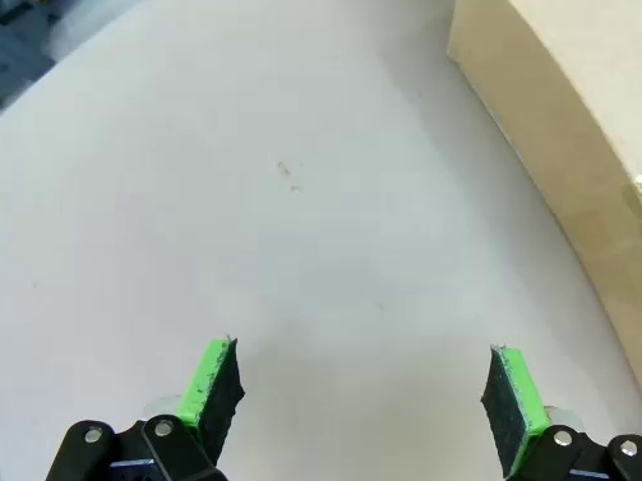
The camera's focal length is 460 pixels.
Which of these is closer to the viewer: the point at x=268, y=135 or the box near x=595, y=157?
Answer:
The box near x=595, y=157
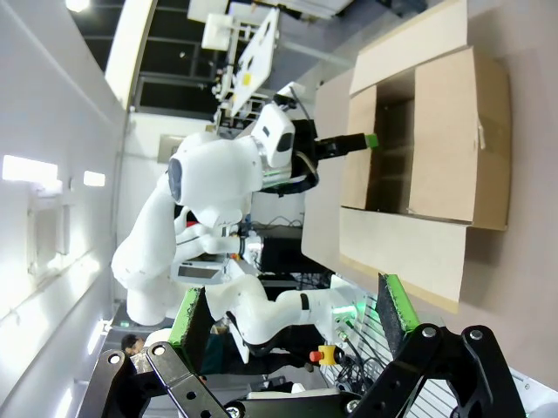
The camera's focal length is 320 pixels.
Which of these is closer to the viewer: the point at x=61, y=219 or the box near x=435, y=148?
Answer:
The box near x=435, y=148
